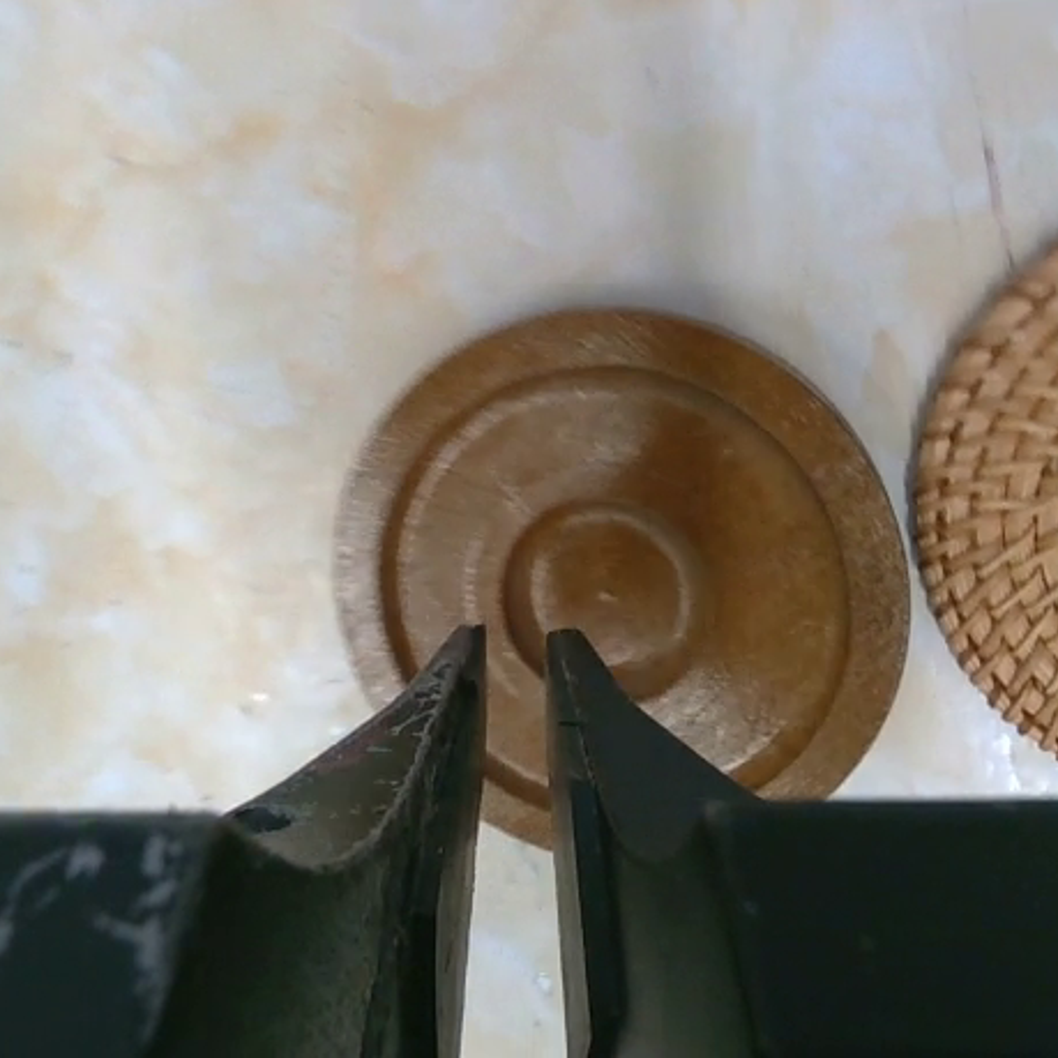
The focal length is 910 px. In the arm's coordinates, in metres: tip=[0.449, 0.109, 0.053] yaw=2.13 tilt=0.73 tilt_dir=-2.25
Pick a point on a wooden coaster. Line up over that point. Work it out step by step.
Wooden coaster: pixel (618, 475)
Spot straight below the gripper: (558, 590)
Gap right in the image ≈ 0.012 m
Gap up in the image ≈ 0.023 m
Image right, in the arm's axes = (cos(yaw), sin(yaw)) = (cos(2.13), sin(2.13)) = (-0.531, 0.848)
Image up, in the arm's axes = (-sin(yaw), cos(yaw)) = (-0.848, -0.531)
Move = gap right * image right + gap up * image up = 0.012 * (-0.531, 0.848) + 0.023 * (-0.848, -0.531) = (-0.026, -0.002) m
Target = tip + move = (0.449, 0.109) + (-0.026, -0.002) = (0.423, 0.107) m
Distance to move = sqrt((-0.026)^2 + (-0.002)^2) = 0.026 m
Already lined up (within 0.02 m)? 0.026 >= 0.02, so no
